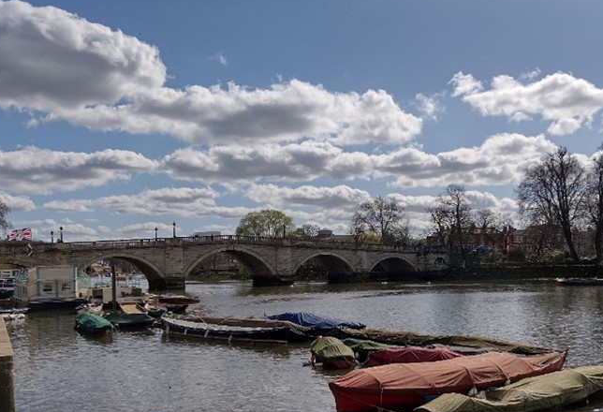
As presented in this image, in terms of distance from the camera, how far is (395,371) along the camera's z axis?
633 inches

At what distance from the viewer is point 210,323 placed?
33.5m

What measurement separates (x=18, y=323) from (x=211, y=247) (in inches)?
1379

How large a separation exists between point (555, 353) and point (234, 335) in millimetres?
14754

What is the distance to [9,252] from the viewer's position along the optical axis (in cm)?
5996

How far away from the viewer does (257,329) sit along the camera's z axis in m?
29.4

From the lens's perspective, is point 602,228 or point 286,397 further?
point 602,228

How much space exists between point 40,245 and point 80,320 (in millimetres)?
29477

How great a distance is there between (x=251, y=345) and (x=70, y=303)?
81.9 feet

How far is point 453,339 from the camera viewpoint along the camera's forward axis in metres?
25.3

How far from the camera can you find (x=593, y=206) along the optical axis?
256 feet

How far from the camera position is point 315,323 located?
3094 cm

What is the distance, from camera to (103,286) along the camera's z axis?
194 feet

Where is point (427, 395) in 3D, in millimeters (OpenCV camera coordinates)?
(2985, 4497, 15437)

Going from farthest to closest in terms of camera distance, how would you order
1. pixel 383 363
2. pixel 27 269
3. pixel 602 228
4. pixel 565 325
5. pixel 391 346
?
pixel 602 228
pixel 27 269
pixel 565 325
pixel 391 346
pixel 383 363

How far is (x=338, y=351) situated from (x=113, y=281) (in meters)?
25.5

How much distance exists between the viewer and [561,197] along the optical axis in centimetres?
7841

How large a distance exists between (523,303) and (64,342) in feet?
109

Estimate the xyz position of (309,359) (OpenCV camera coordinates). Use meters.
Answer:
(0.30, 5.72, 24.34)

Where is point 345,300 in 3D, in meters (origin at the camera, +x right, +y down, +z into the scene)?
(3.93, 8.32, 57.74)

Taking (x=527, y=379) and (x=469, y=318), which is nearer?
(x=527, y=379)

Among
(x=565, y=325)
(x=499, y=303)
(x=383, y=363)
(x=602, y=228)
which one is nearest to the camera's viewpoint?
(x=383, y=363)

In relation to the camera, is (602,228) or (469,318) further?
(602,228)
